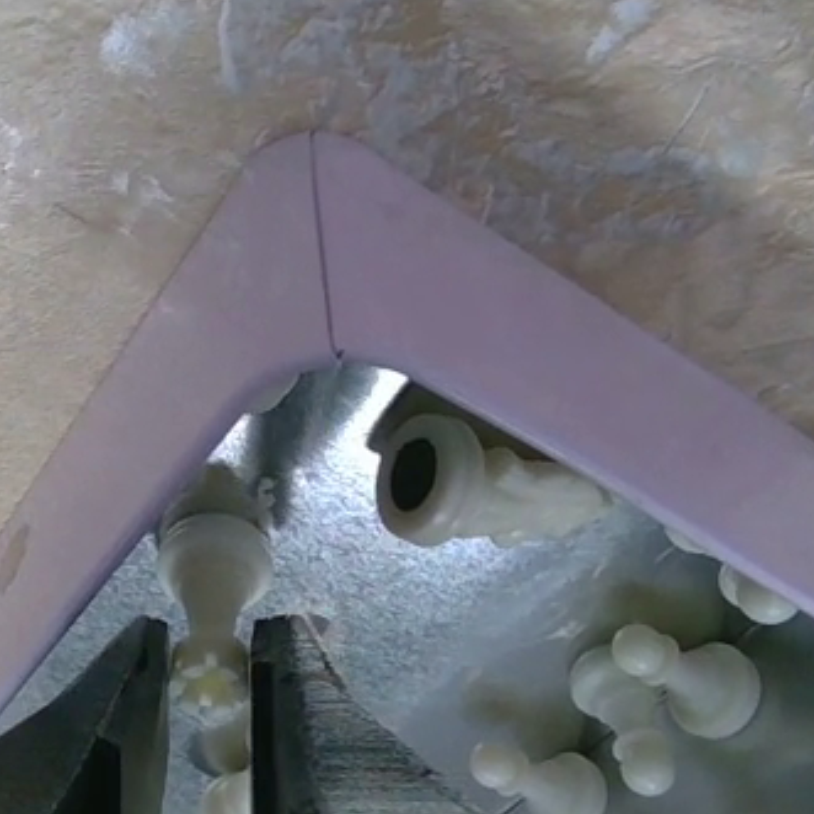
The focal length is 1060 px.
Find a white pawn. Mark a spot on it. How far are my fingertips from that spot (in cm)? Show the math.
Where the fingertips would meet: pixel (225, 639), depth ~ 14.8 cm
White pawn: pixel (559, 783), depth ~ 18.7 cm
Forward = object depth - fingertip depth = 18.7 - 14.8 = 3.9 cm
Right of the fingertips ~ 5.7 cm
Down from the fingertips ~ 3.2 cm
Straight-line distance = sqrt(forward**2 + right**2 + down**2) = sqrt(3.9**2 + 5.7**2 + 3.2**2) = 7.6 cm
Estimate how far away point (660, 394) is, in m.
0.12
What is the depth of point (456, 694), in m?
0.19
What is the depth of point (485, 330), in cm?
10.3
